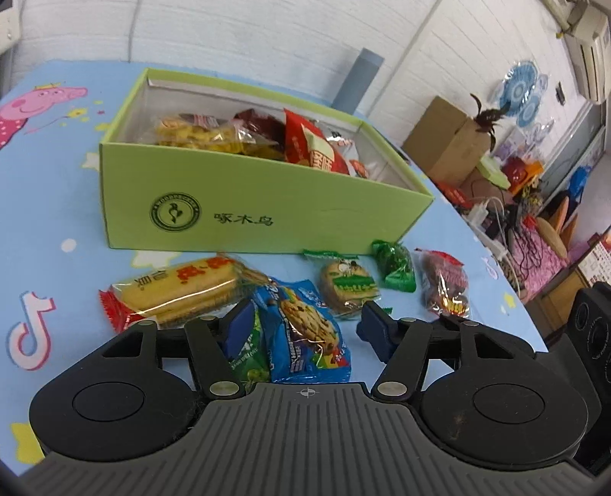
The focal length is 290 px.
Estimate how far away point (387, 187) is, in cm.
23.0
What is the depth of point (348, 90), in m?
0.613
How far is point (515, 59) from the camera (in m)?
0.757
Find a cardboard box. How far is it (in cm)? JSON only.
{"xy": [447, 141], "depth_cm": 80.1}
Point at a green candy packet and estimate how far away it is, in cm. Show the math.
Location: (395, 265)
Edge pixels: (388, 242), (399, 290)
Span in pixels = sqrt((399 - 388)**2 + (290 - 242)**2) = 49 px
Actual span ~ 5.2 cm
Distance = focal length * actual span / span in pixels = 290 * 5.2 / 49 = 30.8 cm
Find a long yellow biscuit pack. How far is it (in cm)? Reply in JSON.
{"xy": [180, 290], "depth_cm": 15.7}
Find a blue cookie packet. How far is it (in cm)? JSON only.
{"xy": [302, 317], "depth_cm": 18.3}
